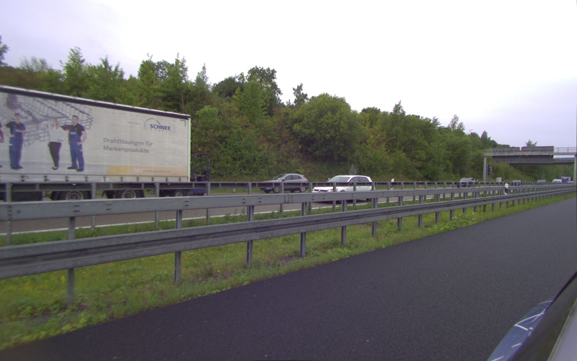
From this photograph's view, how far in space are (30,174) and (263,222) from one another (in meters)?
8.16

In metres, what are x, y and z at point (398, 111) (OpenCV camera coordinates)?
(23.38, -12.93, 61.41)

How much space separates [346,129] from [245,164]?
14.6 m

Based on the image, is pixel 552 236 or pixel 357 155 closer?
pixel 552 236

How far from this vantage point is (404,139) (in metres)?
58.2

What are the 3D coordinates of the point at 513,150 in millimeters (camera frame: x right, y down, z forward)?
(52488, -5902, 68566)

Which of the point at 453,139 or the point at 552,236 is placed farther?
the point at 453,139

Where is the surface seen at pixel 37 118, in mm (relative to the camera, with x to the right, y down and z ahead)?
(-8480, -1915, 10226)

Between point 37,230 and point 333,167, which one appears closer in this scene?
point 37,230

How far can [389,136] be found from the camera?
191 ft

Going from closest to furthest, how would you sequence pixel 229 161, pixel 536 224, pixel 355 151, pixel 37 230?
pixel 37 230
pixel 536 224
pixel 229 161
pixel 355 151

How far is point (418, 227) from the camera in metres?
9.31

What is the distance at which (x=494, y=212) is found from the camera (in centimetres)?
1275

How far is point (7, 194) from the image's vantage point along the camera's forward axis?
5600 mm

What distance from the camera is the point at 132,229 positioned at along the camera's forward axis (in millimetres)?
6844

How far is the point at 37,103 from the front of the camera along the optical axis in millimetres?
10224

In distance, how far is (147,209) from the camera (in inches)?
159

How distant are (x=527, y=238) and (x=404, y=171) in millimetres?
47384

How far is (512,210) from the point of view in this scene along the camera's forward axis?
1411 centimetres

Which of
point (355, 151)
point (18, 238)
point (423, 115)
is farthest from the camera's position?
point (423, 115)

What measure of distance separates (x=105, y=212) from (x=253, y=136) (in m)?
29.5

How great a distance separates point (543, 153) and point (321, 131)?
57443mm

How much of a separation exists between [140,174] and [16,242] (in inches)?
275
